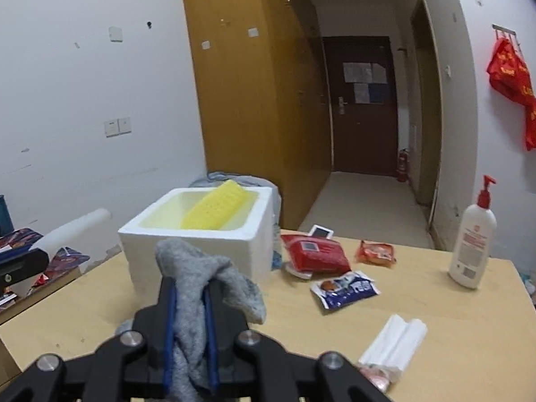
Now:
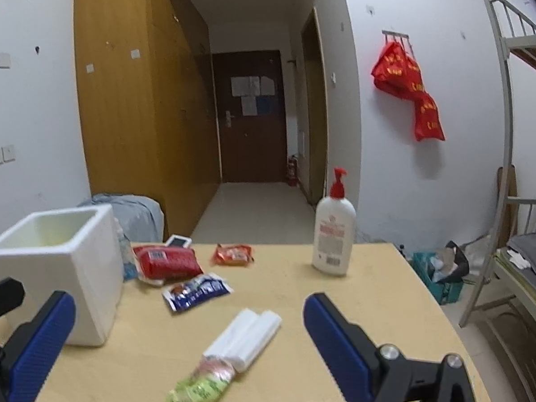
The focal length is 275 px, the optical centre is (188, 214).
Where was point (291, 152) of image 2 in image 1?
[402, 146]
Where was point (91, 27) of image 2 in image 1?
[202, 5]
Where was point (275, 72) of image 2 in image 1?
[386, 60]
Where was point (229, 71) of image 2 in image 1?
[340, 56]
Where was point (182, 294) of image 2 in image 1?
[333, 291]
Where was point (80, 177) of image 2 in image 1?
[197, 153]
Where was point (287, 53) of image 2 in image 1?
[397, 40]
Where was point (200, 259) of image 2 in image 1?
[347, 255]
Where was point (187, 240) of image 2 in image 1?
[329, 232]
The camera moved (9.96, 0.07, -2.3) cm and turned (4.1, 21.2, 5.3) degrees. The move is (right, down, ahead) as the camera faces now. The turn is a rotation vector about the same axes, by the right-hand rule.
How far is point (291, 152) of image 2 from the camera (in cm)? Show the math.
In image 1: (402, 146)
Lens distortion: too large to triangulate
Estimated depth ≈ 385.9 cm
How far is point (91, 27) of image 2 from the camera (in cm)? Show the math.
In image 1: (202, 5)
Lens distortion: too large to triangulate
Estimated depth ≈ 153.7 cm
